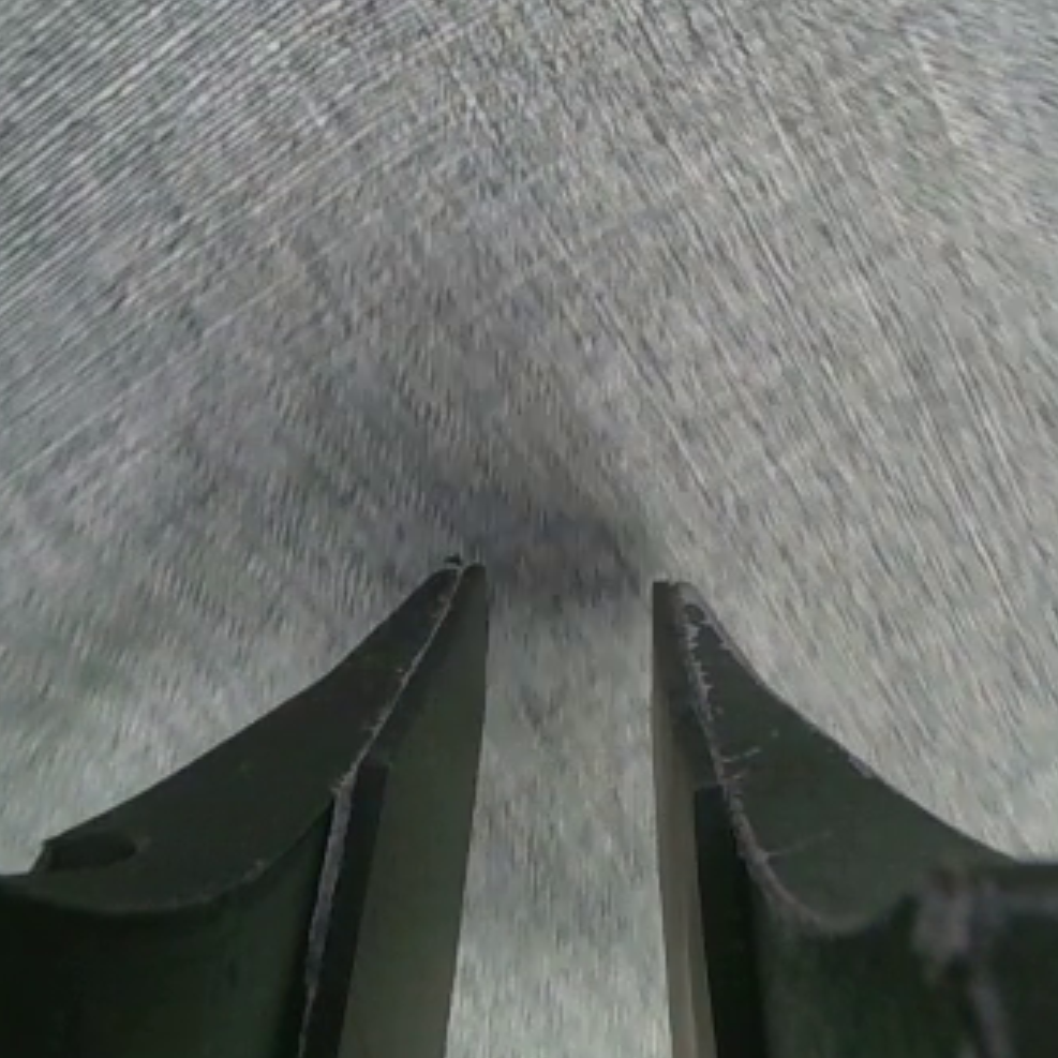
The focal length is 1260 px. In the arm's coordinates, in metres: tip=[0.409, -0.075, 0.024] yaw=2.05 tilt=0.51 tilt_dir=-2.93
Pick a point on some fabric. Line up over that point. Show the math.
Fabric: at (940, 139)
Where the gripper would land: (557, 568)
Gap right in the image ≈ 0.045 m
Gap up in the image ≈ 0.052 m
Image right, in the arm's axes = (cos(yaw), sin(yaw)) = (cos(2.05), sin(2.05)) = (-0.461, 0.887)
Image up, in the arm's axes = (-sin(yaw), cos(yaw)) = (-0.887, -0.461)
Move = gap right · image right + gap up · image up = 0.045 · (-0.461, 0.887) + 0.052 · (-0.887, -0.461) = (-0.067, 0.016) m
Target = tip + move = (0.409, -0.075) + (-0.067, 0.016) = (0.342, -0.059) m
Distance to move = √((-0.067)² + 0.016²) = 0.069 m
Lined up before the move (within 0.02 m)? 0.069 ≥ 0.02, so no
